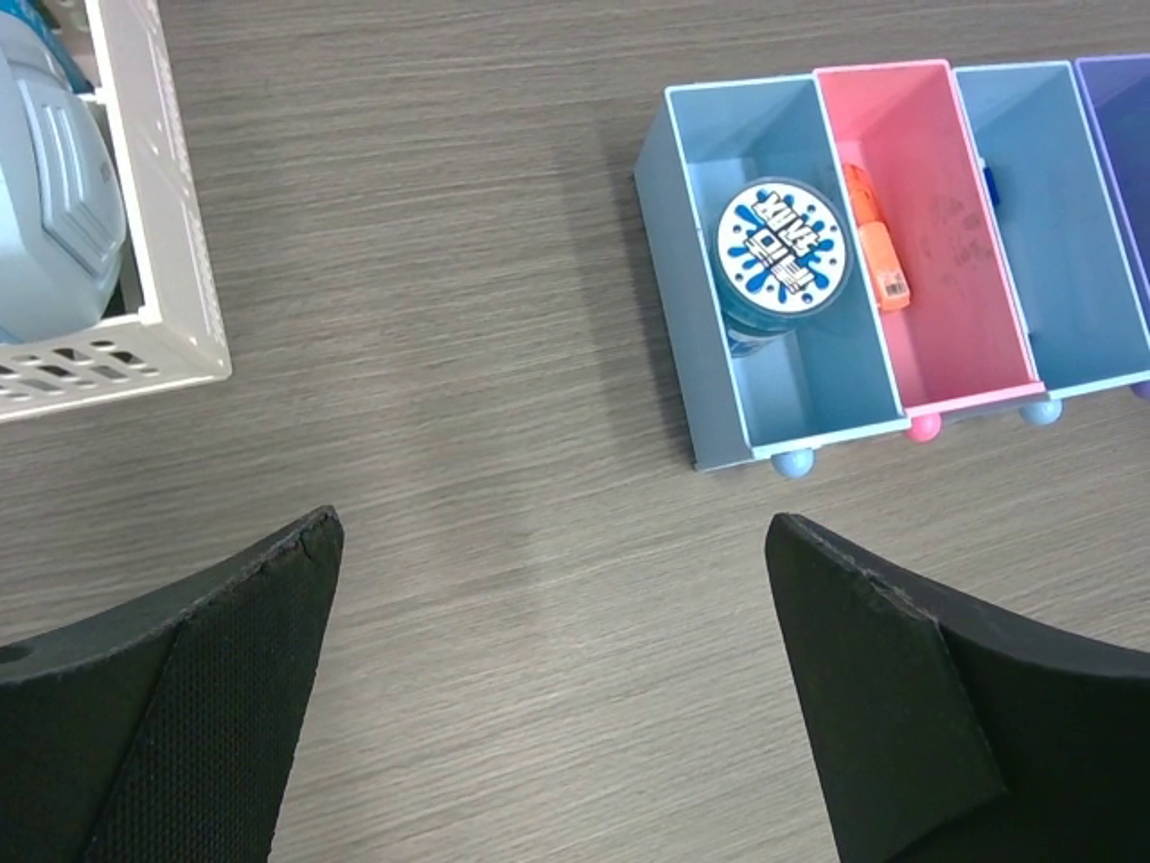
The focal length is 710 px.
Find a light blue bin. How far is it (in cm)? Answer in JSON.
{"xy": [1061, 229], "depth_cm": 37.2}
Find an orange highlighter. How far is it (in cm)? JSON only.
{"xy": [892, 292], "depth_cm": 37.8}
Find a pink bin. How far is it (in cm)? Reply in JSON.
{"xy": [956, 342], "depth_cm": 36.4}
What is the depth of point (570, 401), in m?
0.351
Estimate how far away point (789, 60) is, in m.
0.407
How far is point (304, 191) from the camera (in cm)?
33.9
